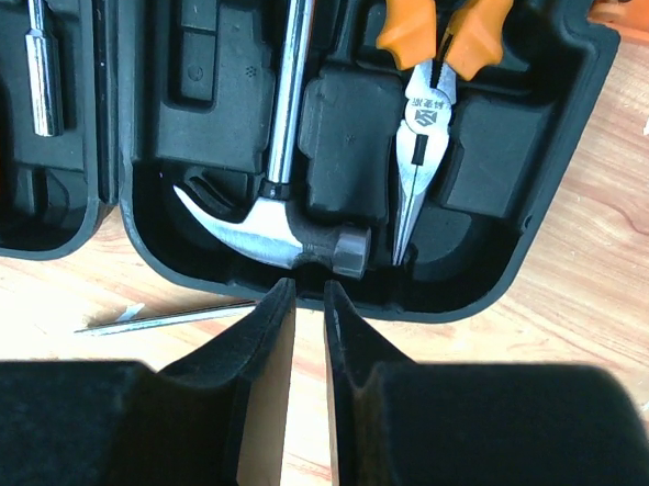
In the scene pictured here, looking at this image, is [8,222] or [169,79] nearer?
[169,79]

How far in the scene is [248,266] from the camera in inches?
6.51

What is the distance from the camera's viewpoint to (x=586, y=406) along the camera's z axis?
32 millimetres

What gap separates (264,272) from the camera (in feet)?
0.537

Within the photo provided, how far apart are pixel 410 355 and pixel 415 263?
5.4 cm

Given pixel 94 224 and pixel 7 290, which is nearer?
pixel 94 224

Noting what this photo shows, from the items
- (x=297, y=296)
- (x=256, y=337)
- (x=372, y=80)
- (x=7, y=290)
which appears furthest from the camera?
(x=7, y=290)

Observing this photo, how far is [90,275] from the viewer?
0.200 m

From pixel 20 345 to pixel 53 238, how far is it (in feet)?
0.289

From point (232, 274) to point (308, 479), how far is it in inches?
5.73

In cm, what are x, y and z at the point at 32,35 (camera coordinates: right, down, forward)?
(-9.7, -6.9, 13.9)

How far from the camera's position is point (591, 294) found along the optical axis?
187 mm

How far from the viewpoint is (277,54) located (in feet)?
0.447

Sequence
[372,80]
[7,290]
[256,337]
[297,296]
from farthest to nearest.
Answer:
1. [7,290]
2. [297,296]
3. [372,80]
4. [256,337]

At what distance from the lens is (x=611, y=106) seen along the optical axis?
15.8 centimetres

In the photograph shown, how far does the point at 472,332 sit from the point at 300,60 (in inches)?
5.57

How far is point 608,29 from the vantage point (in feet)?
0.394

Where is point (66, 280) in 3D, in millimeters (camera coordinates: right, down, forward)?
(-122, 18, 202)

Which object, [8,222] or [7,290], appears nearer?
[8,222]

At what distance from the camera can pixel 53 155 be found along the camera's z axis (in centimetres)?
16.3

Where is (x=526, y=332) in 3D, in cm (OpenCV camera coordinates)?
(9.3, 4.2, 19.6)

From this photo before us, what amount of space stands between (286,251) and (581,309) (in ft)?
0.451

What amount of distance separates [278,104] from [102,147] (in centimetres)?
6.2
